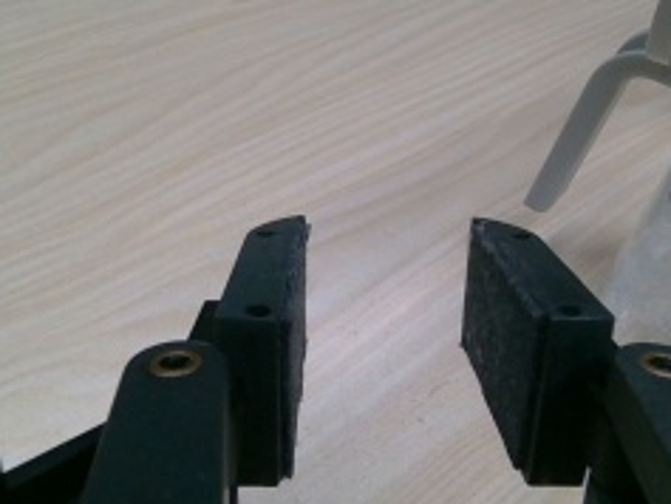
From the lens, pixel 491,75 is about 32.1 cm away.
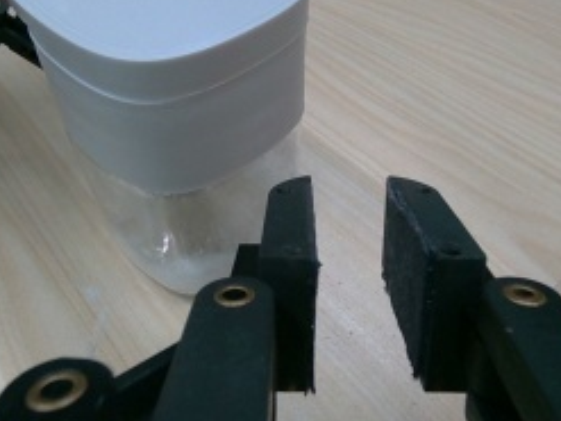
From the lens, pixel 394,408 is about 17.7 cm away.
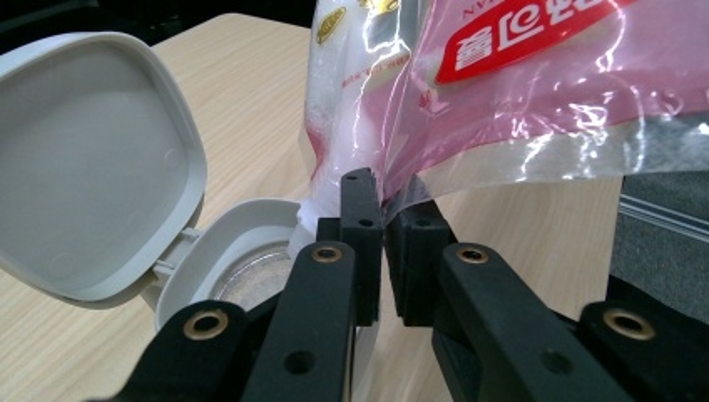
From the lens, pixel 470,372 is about 6.8 cm away.
